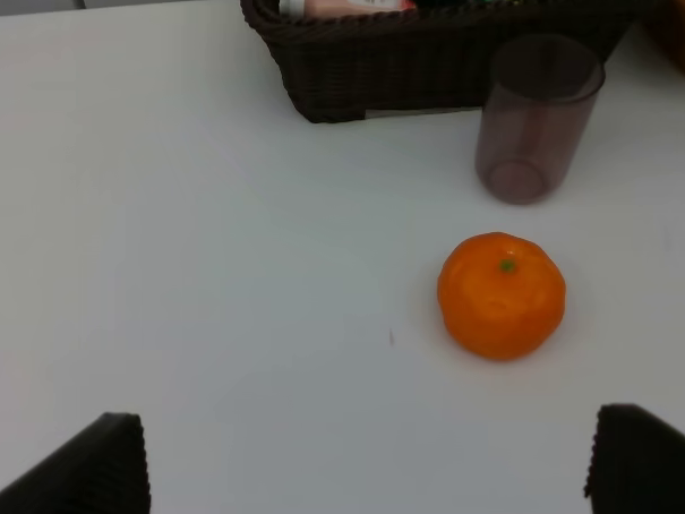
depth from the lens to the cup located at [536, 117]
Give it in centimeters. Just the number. 42.9
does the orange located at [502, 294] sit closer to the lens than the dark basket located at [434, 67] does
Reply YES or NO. YES
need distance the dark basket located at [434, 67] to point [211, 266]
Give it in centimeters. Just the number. 22.0
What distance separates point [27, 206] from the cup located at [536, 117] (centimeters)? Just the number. 35.9
